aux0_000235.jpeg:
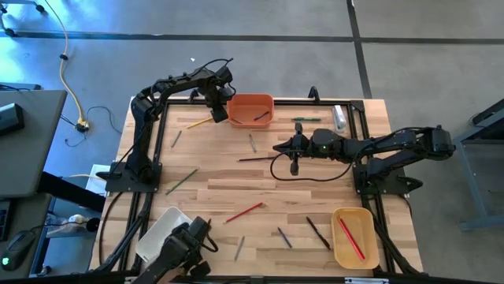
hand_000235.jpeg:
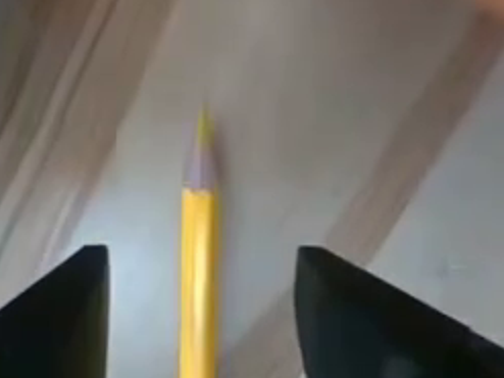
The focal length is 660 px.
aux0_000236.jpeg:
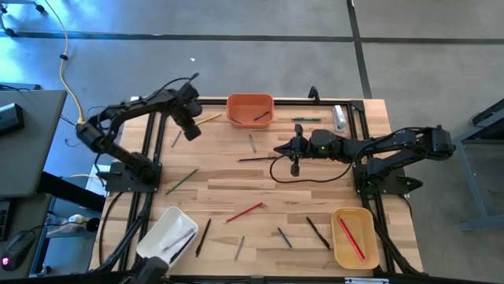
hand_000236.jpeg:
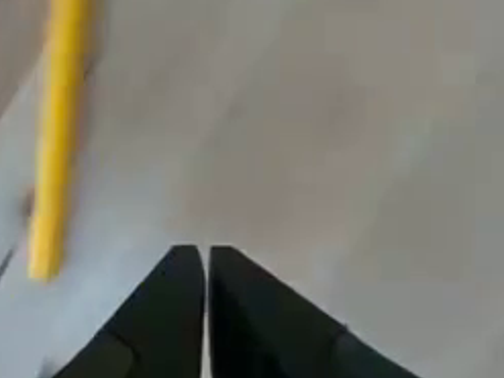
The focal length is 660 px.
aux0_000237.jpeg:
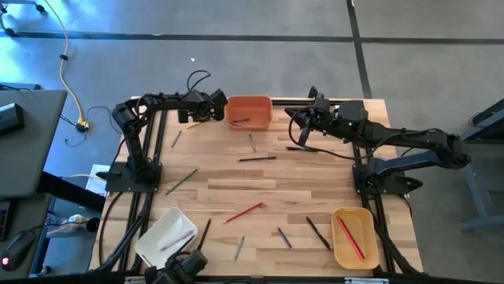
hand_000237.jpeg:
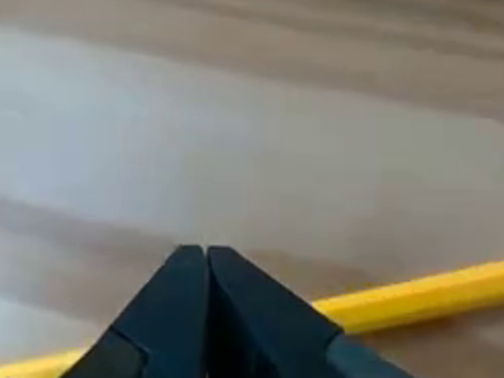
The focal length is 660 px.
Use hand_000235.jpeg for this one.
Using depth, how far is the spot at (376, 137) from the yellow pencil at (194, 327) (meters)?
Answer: roughly 0.05 m
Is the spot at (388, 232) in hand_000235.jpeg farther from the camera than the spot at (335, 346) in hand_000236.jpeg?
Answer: yes
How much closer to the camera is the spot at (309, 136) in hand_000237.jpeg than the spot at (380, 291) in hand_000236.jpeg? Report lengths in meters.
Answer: 0.03 m
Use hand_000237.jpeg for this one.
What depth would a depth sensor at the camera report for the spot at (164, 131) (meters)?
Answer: roughly 0.14 m
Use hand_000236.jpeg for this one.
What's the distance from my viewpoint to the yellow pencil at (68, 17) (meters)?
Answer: roughly 0.15 m
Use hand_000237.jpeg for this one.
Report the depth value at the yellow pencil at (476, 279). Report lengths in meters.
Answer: roughly 0.13 m
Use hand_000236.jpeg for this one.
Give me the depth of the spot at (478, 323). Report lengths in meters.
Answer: roughly 0.18 m
